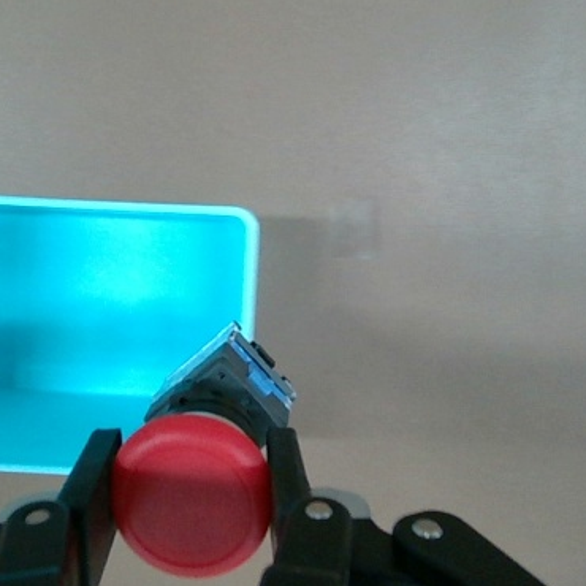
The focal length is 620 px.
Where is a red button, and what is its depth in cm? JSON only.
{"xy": [190, 479], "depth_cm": 13.1}
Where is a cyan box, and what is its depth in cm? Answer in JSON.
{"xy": [40, 319], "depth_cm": 30.1}
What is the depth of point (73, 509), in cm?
12.1
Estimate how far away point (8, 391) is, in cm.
30.1
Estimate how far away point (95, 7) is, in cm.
29.1
